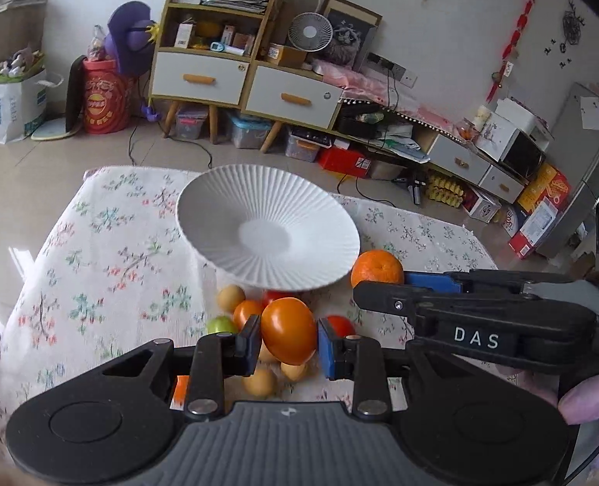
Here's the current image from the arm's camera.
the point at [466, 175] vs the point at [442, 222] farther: The point at [466, 175].
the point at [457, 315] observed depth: 9.9 centimetres.
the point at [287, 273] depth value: 28.3 centimetres.
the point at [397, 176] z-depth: 144.4 centimetres.
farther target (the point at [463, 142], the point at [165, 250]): The point at [463, 142].
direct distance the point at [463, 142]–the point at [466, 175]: 22.3 centimetres.
